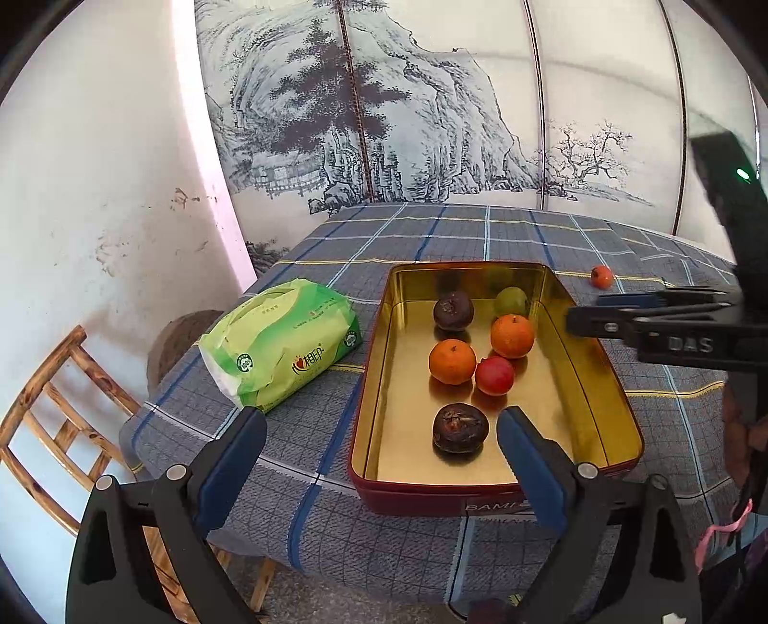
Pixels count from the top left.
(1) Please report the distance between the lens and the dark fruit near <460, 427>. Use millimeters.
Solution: I'd say 178 millimeters.
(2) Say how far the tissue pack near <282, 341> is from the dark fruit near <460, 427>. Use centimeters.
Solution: I'd say 15.0 centimeters.
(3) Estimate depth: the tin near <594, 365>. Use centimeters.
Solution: It's 18.4 centimeters away.
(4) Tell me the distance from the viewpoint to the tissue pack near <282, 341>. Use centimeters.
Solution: Roughly 23.0 centimeters.
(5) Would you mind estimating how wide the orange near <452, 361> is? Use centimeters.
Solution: My estimate is 3.8 centimeters.
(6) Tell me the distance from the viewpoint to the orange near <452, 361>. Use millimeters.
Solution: 221 millimeters, roughly.
